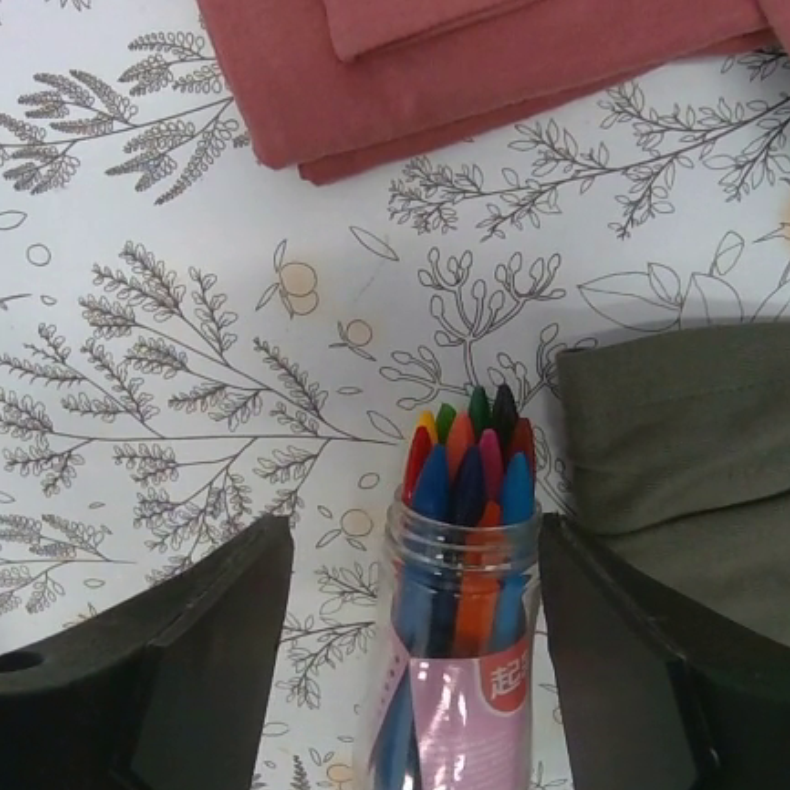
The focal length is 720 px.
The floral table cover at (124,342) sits 0.192 m from the camera.
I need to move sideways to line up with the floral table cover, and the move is 0.078 m to the left.
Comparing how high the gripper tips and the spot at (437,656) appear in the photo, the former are higher.
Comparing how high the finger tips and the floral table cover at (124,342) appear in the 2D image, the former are lower.
